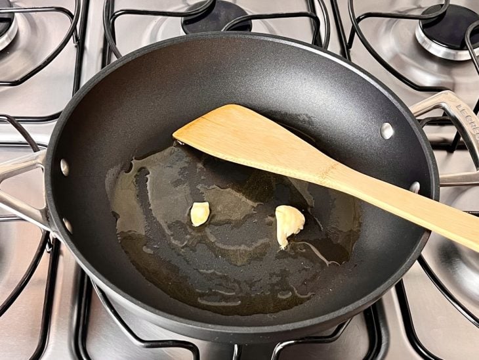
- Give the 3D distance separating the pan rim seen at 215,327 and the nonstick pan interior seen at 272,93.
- 25.2 cm
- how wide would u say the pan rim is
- 24.6 cm
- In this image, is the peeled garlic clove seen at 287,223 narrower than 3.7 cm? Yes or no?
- Yes
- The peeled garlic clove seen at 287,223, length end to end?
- 3.3 cm
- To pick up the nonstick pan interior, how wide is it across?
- 30.4 cm
